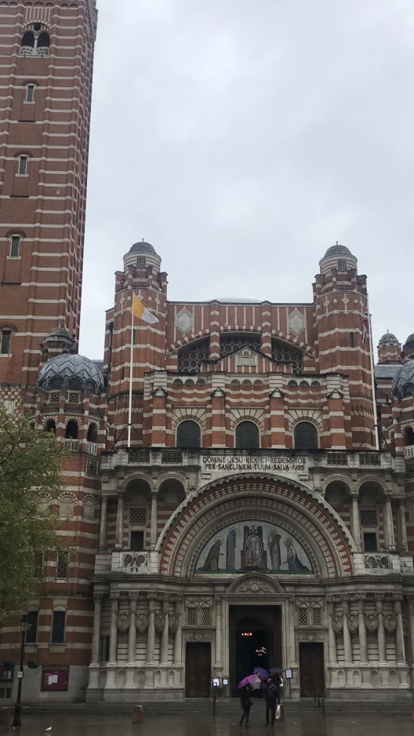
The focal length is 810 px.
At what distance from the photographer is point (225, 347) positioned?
5711cm

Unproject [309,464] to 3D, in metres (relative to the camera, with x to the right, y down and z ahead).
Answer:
(5.89, 5.58, 46.57)

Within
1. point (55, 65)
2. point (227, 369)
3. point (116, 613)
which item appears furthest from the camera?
point (55, 65)

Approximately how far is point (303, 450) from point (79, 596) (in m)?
15.0

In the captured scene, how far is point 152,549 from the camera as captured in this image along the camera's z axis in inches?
1749

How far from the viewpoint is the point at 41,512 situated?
32.2m

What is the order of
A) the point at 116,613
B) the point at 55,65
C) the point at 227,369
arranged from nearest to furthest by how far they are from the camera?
the point at 116,613, the point at 227,369, the point at 55,65

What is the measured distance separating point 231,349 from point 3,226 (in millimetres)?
18948

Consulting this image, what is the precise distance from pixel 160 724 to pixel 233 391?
23.9 m

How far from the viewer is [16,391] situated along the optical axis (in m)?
53.4

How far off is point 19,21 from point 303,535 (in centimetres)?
4697

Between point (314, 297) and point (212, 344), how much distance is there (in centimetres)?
818

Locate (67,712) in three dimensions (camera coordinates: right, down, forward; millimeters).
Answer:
(-6879, 17042, 40128)

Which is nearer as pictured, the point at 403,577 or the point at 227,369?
the point at 403,577

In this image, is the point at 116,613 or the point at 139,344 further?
the point at 139,344

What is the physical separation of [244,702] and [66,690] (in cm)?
1823

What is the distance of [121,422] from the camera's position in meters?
52.5

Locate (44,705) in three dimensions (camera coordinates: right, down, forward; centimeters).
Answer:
(-824, 1711, 4114)

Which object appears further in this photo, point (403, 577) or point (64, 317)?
point (64, 317)

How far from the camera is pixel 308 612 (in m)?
45.0

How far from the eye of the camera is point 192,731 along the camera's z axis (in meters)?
27.7

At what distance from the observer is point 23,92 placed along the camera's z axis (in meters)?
63.4

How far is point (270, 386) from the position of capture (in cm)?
5138
